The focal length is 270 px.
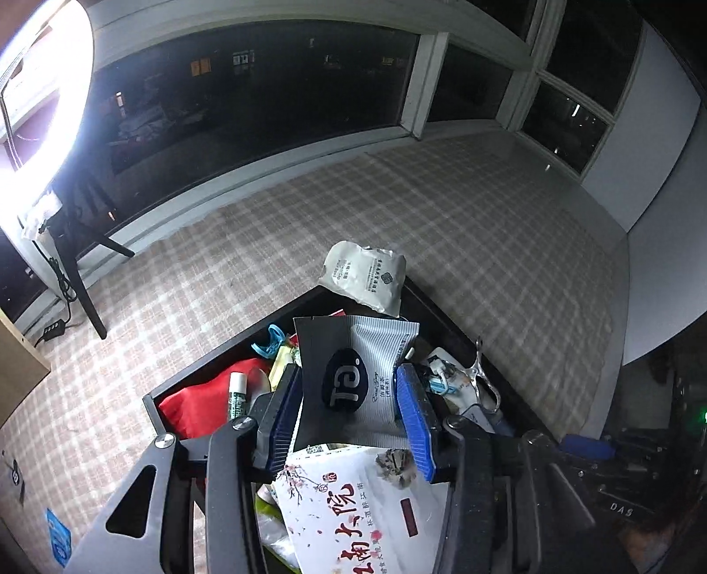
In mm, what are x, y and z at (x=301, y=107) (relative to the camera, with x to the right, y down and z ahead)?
(-98, -371, 446)

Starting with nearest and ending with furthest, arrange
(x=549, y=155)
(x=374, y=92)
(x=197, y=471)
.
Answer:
1. (x=197, y=471)
2. (x=374, y=92)
3. (x=549, y=155)

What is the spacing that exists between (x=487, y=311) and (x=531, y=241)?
25.4 centimetres

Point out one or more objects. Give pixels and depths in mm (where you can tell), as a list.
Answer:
- grey striped sachet (354,380): 127 mm
- red pouch (199,406): 216 mm
- metal clip (480,373): 259 mm
- lip balm stick (237,395): 219 mm
- bright ring lamp (40,110)
- dark window (248,84)

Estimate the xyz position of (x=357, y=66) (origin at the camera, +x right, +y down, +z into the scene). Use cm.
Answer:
(1.5, -48.3, 42.8)

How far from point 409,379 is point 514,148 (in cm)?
105.9

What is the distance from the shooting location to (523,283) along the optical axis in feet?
1.373

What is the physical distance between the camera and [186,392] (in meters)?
0.217

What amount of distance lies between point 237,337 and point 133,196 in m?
0.343

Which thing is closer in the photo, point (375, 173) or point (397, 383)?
point (397, 383)

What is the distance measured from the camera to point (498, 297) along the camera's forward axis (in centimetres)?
39.5

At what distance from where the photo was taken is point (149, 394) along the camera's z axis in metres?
0.209

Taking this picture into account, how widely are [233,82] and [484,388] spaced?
0.577 meters

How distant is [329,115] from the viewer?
1.636 feet

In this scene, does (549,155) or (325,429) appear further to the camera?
(549,155)

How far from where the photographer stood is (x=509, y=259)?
444mm

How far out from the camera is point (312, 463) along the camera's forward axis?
8.02 inches

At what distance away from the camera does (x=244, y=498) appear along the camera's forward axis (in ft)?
0.157
